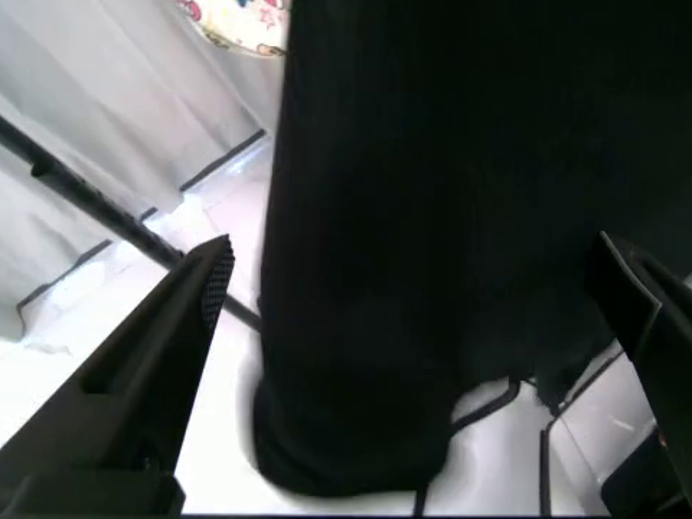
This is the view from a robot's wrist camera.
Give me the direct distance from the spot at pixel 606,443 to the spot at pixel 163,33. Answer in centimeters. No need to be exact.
126 cm
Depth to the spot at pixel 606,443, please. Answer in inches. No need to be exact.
26 in
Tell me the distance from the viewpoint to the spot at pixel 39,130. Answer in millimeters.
1138 mm
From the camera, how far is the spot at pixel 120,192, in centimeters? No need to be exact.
135 cm
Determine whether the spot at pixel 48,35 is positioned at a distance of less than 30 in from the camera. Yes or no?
no
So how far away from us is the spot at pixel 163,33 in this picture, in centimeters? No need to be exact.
115 cm
